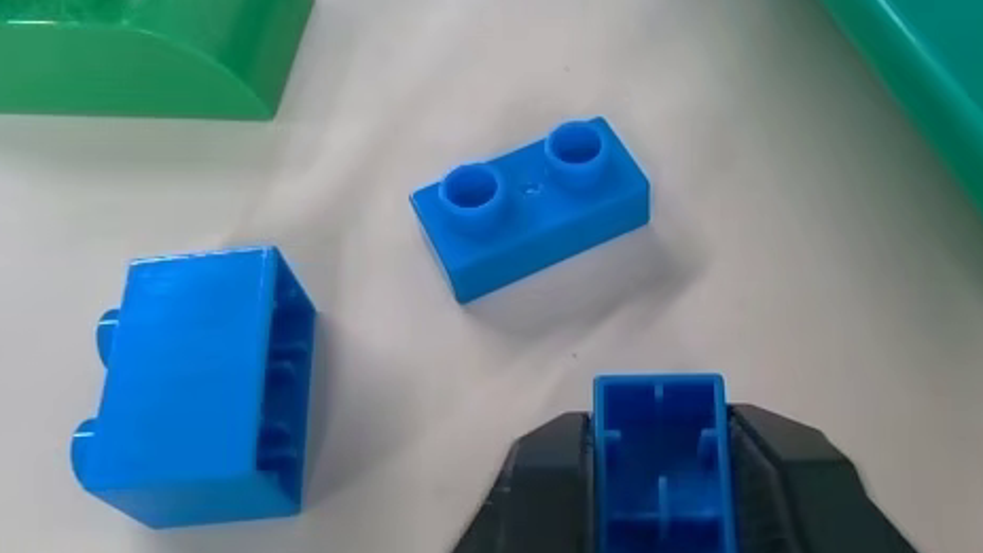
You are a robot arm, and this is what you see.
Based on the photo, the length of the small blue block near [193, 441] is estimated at three centimetres.
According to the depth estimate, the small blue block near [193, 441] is nine centimetres from the camera.
